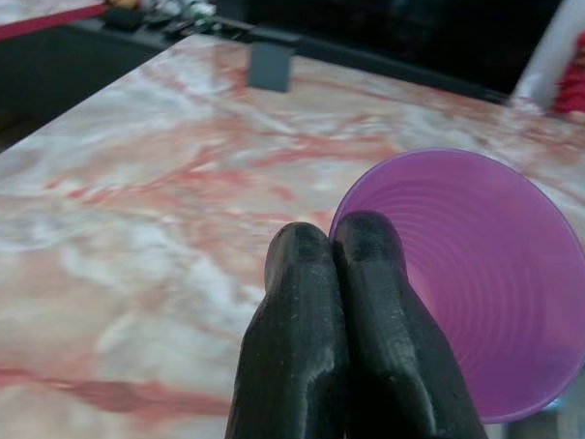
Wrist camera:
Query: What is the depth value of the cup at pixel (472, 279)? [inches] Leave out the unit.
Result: 5.5
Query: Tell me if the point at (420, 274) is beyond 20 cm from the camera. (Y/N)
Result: N
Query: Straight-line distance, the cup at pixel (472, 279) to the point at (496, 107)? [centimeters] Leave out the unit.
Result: 80.7
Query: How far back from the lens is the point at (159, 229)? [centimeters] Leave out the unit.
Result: 31.3
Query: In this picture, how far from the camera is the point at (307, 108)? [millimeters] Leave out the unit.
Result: 585
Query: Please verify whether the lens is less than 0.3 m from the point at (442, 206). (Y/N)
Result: Y
